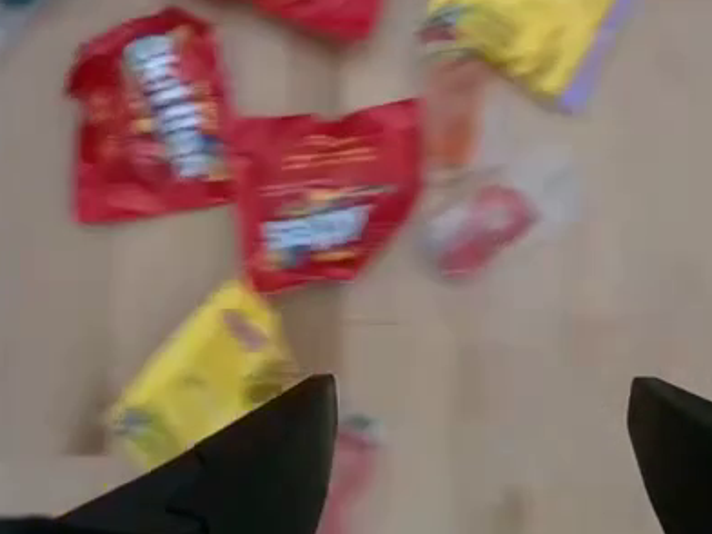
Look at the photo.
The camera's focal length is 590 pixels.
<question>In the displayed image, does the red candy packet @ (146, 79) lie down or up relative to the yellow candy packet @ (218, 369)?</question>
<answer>up</answer>
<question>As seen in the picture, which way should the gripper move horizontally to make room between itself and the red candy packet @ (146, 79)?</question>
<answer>right</answer>
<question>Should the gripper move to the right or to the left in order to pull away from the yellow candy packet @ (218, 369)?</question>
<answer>right</answer>
